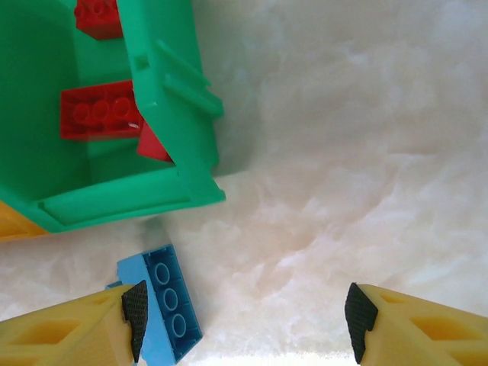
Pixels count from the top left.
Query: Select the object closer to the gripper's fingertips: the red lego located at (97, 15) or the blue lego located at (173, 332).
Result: blue lego
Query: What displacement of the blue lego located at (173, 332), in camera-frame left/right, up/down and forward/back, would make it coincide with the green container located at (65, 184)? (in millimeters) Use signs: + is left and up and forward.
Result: [74, 85, 18]
